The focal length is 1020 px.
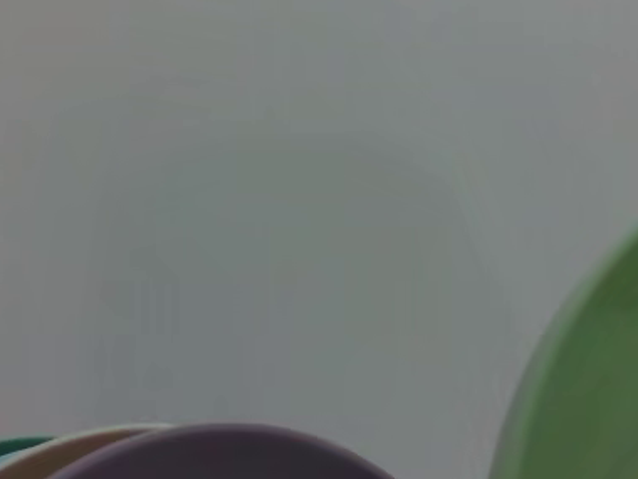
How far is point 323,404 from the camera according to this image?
0.394 meters

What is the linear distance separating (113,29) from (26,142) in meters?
0.055

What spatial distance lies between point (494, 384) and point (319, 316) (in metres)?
0.077

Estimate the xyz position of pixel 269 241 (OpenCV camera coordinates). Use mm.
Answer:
(-19, 1, 396)

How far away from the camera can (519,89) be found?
437mm

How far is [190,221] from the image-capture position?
1.273 ft

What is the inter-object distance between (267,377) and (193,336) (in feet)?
0.105

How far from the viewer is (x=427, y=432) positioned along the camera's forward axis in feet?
1.337

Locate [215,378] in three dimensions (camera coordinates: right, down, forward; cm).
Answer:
(-3.9, 5.2, 38.2)

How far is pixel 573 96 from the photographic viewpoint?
0.444m

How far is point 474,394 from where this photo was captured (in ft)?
1.365

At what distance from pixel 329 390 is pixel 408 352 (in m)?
0.036

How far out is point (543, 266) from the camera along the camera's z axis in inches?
16.99

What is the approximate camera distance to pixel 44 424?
14.21 inches

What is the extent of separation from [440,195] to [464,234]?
0.018 meters

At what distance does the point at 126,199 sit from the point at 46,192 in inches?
1.18

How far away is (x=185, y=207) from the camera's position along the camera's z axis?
1.273 ft

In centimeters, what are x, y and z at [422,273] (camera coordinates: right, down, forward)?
(4.1, 1.3, 41.4)
